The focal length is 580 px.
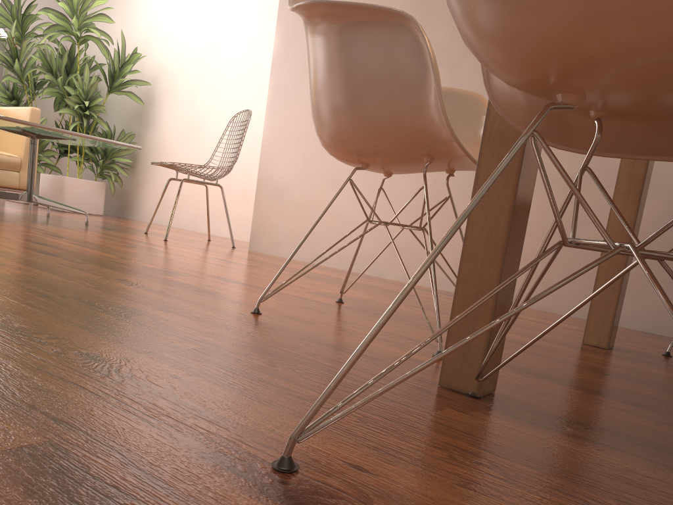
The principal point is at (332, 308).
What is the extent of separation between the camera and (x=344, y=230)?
3.25m

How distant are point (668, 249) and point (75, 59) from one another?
17.1ft

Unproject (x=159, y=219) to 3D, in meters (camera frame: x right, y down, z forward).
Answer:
(-1.61, -0.83, 5.42)

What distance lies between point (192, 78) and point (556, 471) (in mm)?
5117

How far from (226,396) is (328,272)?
2.18 meters

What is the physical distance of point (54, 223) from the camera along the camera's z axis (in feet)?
11.6

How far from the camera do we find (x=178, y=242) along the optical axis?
3.47 meters

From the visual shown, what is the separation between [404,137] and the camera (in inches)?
51.6

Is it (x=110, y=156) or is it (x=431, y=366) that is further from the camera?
(x=110, y=156)

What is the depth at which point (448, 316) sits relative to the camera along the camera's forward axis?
6.37 ft

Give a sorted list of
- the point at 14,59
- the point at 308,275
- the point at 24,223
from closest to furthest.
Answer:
1. the point at 308,275
2. the point at 24,223
3. the point at 14,59

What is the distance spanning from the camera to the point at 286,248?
3.51 m

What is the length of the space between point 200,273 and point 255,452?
1.57 meters

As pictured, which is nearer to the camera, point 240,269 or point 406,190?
point 240,269

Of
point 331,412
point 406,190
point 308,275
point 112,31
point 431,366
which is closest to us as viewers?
point 331,412

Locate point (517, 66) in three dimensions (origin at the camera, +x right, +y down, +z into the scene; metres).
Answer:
(0.17, -0.22, 0.53)

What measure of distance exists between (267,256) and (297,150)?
656mm

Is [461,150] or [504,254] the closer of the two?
[504,254]

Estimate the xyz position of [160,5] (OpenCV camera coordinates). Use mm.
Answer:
(-1568, -2774, 5308)

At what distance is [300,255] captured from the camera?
345 cm

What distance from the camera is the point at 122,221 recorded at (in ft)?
16.1

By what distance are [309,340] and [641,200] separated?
1.10 meters

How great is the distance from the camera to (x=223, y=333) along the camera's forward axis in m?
1.18
